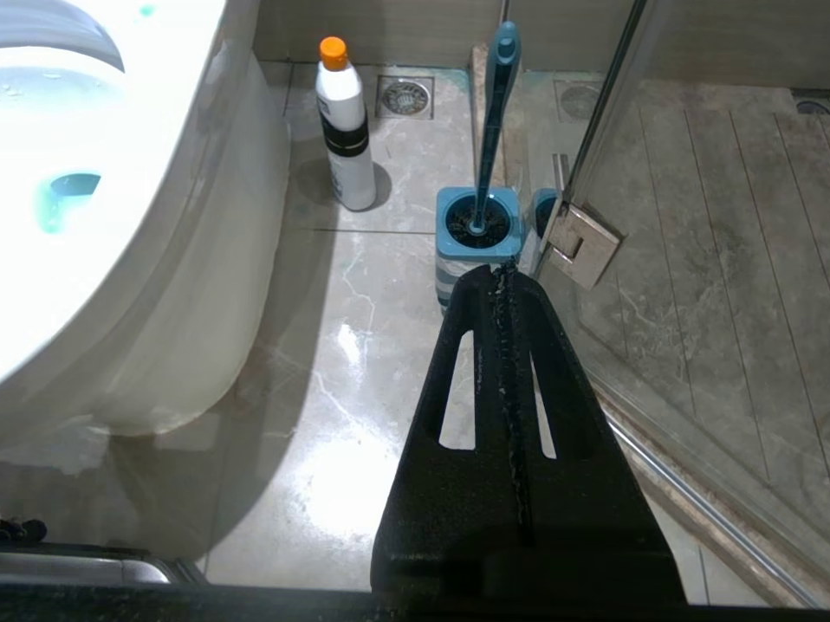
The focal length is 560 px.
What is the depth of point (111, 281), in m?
0.363
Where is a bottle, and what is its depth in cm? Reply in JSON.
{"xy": [337, 76], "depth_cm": 64.8}
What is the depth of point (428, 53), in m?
0.946
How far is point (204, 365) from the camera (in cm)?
62.6
